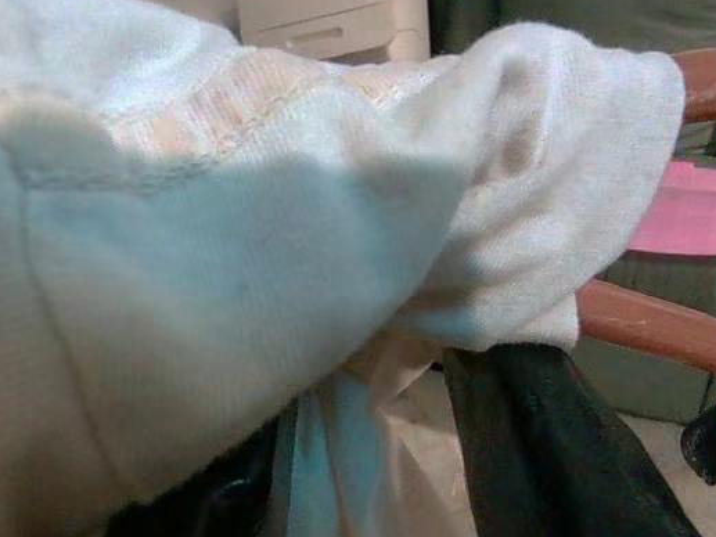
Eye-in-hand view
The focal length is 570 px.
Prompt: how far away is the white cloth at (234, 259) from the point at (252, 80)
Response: My estimate is 0.023 m.

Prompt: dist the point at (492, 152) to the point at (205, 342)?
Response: Around 0.040 m.

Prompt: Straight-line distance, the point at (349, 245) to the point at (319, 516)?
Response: 0.066 m

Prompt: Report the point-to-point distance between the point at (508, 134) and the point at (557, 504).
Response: Approximately 0.043 m.

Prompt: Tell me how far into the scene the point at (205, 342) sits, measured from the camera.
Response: About 0.055 m.

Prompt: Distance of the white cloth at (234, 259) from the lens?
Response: Looks like 0.058 m.

